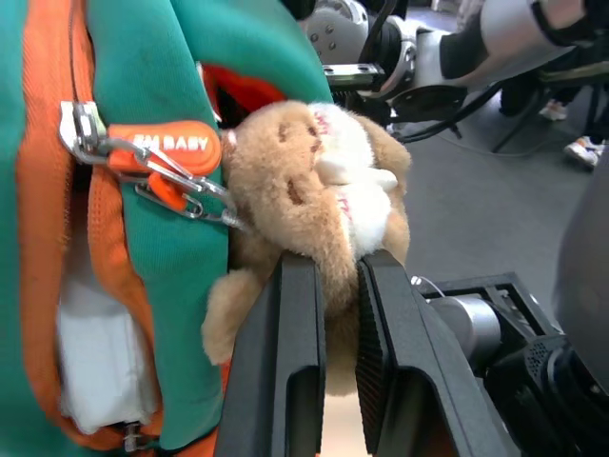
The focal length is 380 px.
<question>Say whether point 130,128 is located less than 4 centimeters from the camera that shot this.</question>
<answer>no</answer>
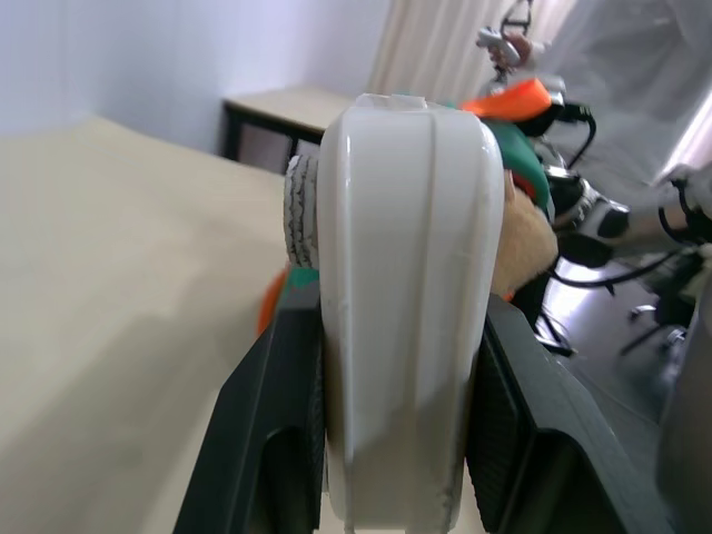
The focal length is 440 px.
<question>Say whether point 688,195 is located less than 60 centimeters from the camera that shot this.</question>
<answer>yes</answer>
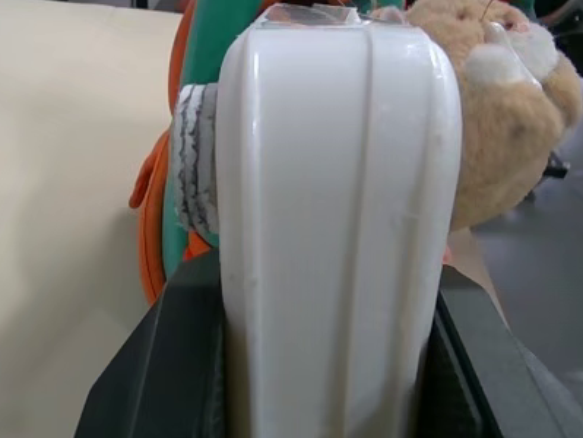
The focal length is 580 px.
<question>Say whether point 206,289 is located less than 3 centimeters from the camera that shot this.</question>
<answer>no</answer>
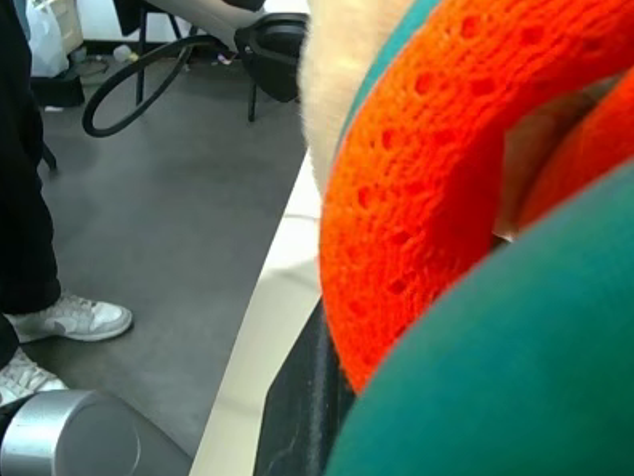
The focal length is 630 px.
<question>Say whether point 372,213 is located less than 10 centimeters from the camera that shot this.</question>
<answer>yes</answer>
